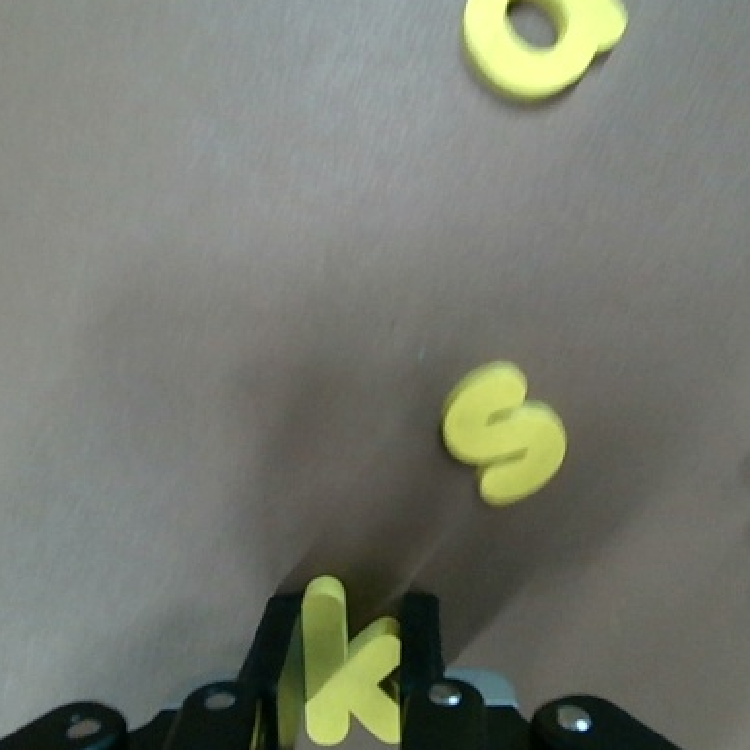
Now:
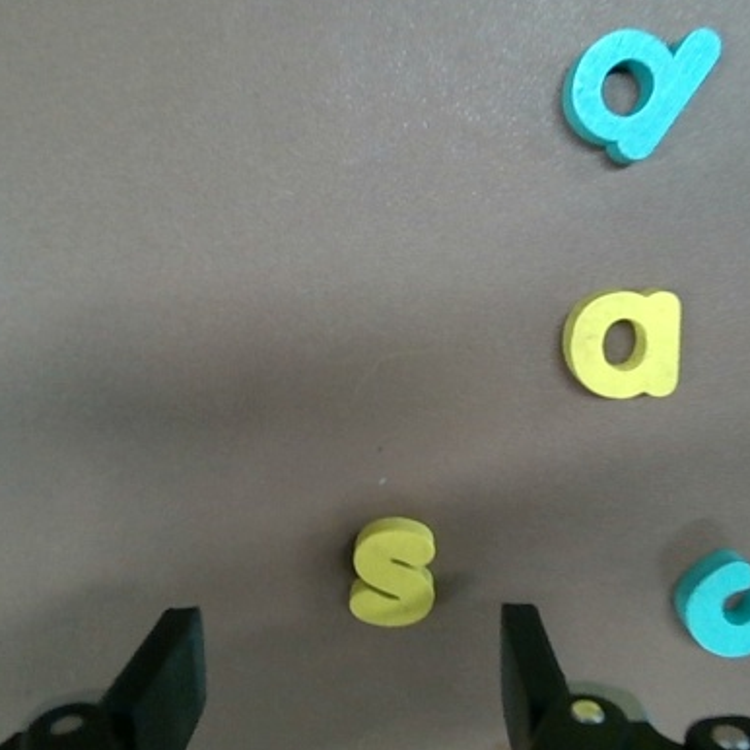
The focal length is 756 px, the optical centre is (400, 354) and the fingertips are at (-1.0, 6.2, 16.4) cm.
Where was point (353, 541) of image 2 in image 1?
[440, 431]
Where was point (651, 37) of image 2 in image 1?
out of view
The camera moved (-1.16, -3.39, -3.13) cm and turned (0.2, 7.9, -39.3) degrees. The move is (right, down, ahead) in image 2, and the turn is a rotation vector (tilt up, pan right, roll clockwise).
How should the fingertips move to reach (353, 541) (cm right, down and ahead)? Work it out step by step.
In image 1: (440, 431)
Lens distortion: small
Corrected for the turn = (440, 431) rotated by (-0.2, -7.9, 39.3) degrees = (284, 407)
Parallax in y = 407 - 541 = -134 px
Pixels from centre = 407 - 354 = 53 px
Depth = (focal length * move down - pixels from centre * move ahead) / parallax = (756 * (-3.39) - 53 * (-3.13)) / (-134) = (-2562.84 - (-165.89)) / (-134) = -2396.95 / (-134) = 17.9 cm
Right of the camera = (x - centre x) * depth / focal length = (353 - 400) * 17.9 / 756 = -1.1 cm
Down from the camera = (y - centre y) * depth / focal length = (541 - 354) * 17.9 / 756 = 4.4 cm
From the fingertips = (right, down, depth) - fingertips = (-1.1, 4.4, 17.9) - (-1.0, 6.2, 16.4) = (-0.1, -1.8, 1.5) cm
Between the fingers? no
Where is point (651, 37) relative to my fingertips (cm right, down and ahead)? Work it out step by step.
In image 1: out of view, so can't triangulate
Depth ≈ 15.8 cm
Right of the camera = (x - centre x) * depth / focal length = (651 - 400) * 15.8 / 756 = 5.2 cm
Down from the camera = (y - centre y) * depth / focal length = (37 - 354) * 15.8 / 756 = -6.6 cm
From the fingertips = (right, down, depth) - fingertips = (5.2, -6.6, 15.8) - (-1.0, 6.2, 16.4) = (6.2, -12.8, -0.6) cm
Between the fingers? no
